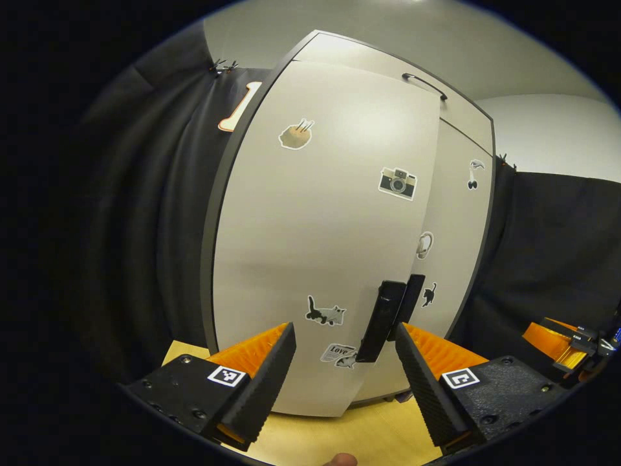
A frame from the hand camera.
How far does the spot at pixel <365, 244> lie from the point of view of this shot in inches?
approximately 8.8 inches

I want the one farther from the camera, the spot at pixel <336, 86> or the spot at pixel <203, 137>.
the spot at pixel <203, 137>

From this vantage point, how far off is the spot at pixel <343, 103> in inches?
approximately 7.9 inches

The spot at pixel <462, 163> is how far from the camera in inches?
approximately 12.1 inches

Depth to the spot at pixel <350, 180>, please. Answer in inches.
approximately 8.4 inches

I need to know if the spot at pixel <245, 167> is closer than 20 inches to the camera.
yes

